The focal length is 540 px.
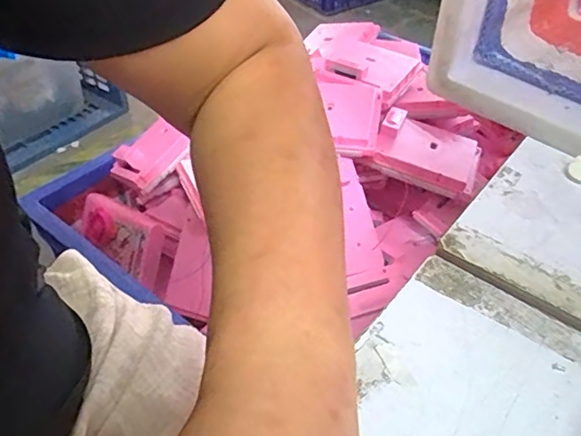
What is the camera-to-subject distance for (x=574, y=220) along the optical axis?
1.194 feet

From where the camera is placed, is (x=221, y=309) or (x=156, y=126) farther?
(x=156, y=126)

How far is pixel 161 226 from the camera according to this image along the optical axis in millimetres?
781

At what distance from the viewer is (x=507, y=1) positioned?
1.583ft

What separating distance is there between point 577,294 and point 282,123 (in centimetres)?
20.4

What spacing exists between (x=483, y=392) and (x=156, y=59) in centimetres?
23.9

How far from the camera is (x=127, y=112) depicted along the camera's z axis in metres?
1.702

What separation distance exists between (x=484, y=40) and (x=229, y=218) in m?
0.355

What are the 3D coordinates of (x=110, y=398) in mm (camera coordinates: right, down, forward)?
(-108, 108, 333)

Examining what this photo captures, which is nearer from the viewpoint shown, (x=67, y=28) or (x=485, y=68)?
(x=67, y=28)

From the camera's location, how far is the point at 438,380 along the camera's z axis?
283 millimetres

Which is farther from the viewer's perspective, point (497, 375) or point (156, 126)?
point (156, 126)

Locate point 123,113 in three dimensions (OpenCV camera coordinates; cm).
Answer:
(-49.9, -31.3, 165.6)

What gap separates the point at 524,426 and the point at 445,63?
315 mm

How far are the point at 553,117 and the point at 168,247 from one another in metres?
0.535

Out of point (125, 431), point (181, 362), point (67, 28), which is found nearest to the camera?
point (67, 28)

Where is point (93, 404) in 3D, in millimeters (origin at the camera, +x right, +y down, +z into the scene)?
(-114, 108, 322)

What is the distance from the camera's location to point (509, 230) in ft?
1.161

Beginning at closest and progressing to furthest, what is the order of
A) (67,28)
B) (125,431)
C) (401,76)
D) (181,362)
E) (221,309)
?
(221,309), (67,28), (125,431), (181,362), (401,76)

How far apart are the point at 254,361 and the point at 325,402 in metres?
0.027

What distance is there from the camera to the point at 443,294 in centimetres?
32.5

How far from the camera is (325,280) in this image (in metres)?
0.214

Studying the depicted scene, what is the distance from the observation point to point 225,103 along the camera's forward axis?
0.915ft
